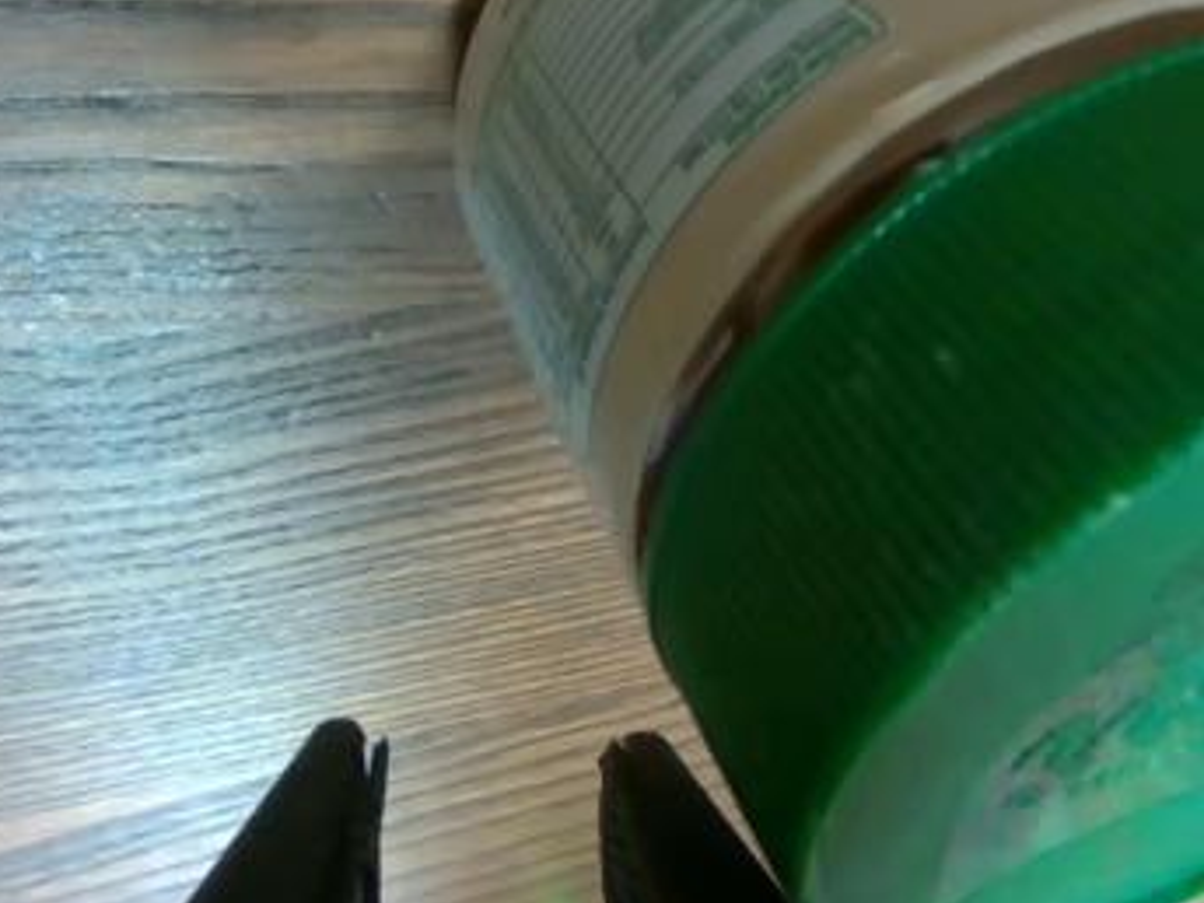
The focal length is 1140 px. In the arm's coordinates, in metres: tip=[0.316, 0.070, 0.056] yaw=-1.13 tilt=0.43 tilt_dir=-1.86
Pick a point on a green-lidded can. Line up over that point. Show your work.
Green-lidded can: at (1083, 306)
Going straight down, the gripper lands at: (366, 344)
Error right in the picture ≈ 0.027 m
Error up in the picture ≈ 0.053 m
Picture right, in the arm's axes = (cos(yaw), sin(yaw)) = (cos(-1.13), sin(-1.13)) = (0.427, -0.904)
Picture up, in the arm's axes = (-sin(yaw), cos(yaw)) = (0.904, 0.427)
Move = error right * picture right + error up * picture up = 0.027 * (0.427, -0.904) + 0.053 * (0.904, 0.427) = (0.059, -0.002) m
Target = tip + move = (0.316, 0.070) + (0.059, -0.002) = (0.375, 0.068) m
Length of the move = sqrt(0.059^2 + (-0.002)^2) = 0.059 m
Already lined up (within 0.02 m)? 0.059 >= 0.02, so no
